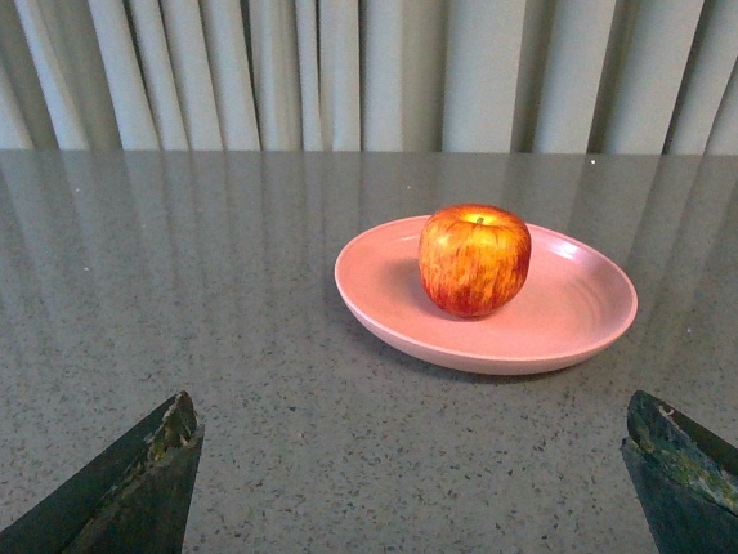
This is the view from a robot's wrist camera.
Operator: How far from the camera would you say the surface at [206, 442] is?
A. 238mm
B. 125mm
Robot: A.
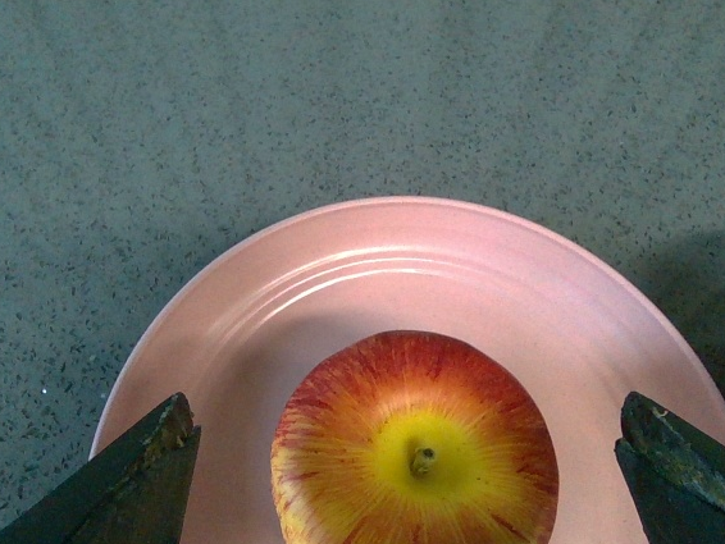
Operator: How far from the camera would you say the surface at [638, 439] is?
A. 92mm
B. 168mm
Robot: A.
